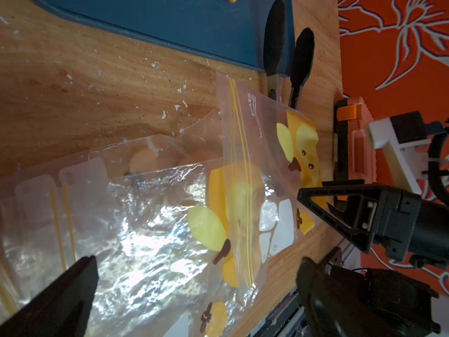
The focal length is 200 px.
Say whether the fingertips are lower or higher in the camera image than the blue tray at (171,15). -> In the camera image, the fingertips appear lower than the blue tray at (171,15).
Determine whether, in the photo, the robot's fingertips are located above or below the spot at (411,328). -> The robot's fingertips appear above the spot at (411,328) in the photo.
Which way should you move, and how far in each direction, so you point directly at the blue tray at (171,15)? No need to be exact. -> I'd say 0.02 metres to the left and 0.11 metres up.
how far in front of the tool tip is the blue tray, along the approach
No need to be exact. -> Something like 0.16 metres.
